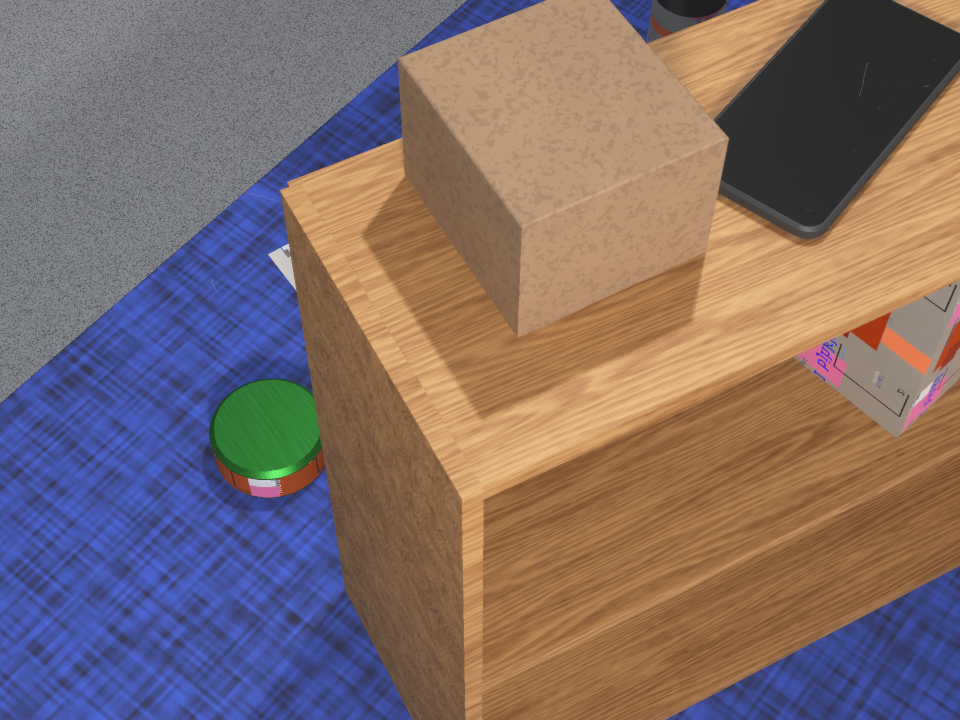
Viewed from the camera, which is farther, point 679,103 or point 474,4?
point 474,4

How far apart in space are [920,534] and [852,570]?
0.059m

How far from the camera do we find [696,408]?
2.900ft

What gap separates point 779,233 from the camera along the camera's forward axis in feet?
2.269

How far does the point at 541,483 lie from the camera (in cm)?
85.6

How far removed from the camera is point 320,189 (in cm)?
70.6

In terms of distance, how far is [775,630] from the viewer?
40.54 inches

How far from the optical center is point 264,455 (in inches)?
42.38

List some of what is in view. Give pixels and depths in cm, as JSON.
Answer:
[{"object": "can", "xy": [267, 438], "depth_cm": 108.4}]

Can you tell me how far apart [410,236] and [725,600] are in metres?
0.460

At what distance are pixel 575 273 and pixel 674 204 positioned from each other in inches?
1.99

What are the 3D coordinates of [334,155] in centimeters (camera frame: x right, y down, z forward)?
(-12.2, -17.1, 128.0)

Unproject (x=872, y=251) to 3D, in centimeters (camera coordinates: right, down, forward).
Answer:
(17.6, -4.9, 68.6)

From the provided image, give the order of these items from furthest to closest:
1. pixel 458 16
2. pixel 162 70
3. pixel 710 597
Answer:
pixel 162 70, pixel 458 16, pixel 710 597

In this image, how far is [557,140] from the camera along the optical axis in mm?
621

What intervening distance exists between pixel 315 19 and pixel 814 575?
182.0 cm

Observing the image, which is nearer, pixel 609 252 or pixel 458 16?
pixel 609 252

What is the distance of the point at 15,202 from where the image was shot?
2404 millimetres
